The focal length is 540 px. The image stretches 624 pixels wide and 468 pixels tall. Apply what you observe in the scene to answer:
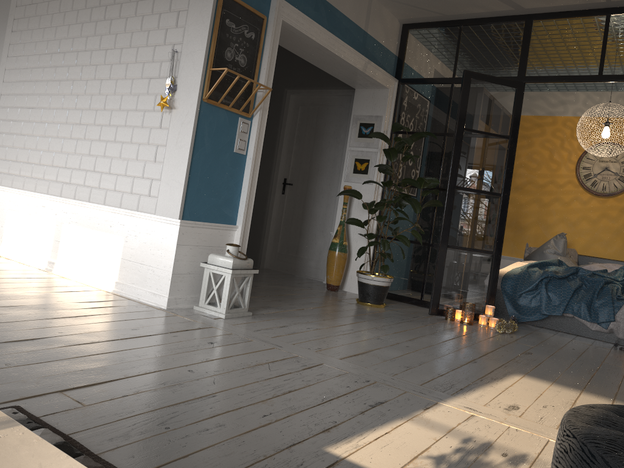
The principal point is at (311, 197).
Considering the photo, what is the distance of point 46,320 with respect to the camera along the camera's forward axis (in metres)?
2.84

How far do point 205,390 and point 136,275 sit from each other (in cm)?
181

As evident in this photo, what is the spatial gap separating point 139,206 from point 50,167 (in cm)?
120

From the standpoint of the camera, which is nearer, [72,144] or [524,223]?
[72,144]

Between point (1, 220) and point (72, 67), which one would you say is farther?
point (1, 220)

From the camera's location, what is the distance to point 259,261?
6.85m

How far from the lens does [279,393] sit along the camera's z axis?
2.25m

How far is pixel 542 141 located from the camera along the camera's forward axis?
24.8 ft

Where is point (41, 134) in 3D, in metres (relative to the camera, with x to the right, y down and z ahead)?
(-2.29, -0.53, 4.58)

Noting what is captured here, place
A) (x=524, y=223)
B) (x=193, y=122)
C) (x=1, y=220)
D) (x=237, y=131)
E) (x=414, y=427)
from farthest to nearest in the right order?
(x=524, y=223)
(x=1, y=220)
(x=237, y=131)
(x=193, y=122)
(x=414, y=427)

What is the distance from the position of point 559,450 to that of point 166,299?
2.70 meters

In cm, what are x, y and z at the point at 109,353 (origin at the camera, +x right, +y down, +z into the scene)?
(-92, 71, 244)

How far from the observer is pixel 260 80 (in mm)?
4071

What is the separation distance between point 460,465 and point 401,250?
345 cm

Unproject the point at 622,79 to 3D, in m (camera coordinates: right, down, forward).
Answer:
(2.72, -1.03, 4.72)

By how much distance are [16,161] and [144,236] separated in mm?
1854

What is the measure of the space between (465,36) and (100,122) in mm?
3678

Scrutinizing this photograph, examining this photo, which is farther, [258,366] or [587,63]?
[587,63]

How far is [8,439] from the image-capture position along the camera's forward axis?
50 cm

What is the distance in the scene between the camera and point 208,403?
2017 millimetres

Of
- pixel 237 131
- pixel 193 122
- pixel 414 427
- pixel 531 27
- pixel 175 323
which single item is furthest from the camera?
pixel 531 27

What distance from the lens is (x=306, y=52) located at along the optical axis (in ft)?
16.3

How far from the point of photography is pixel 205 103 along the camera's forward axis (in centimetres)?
365
